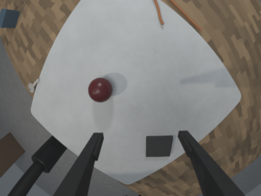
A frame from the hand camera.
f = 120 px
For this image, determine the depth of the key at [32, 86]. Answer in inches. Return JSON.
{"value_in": 8}
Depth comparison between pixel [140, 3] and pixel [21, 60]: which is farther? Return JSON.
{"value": "pixel [21, 60]"}
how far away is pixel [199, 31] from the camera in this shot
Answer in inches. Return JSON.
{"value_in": 6}
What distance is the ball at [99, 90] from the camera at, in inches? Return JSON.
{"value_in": 6}
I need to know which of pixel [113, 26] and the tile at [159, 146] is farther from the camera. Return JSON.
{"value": "tile at [159, 146]"}
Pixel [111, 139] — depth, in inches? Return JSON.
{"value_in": 9}
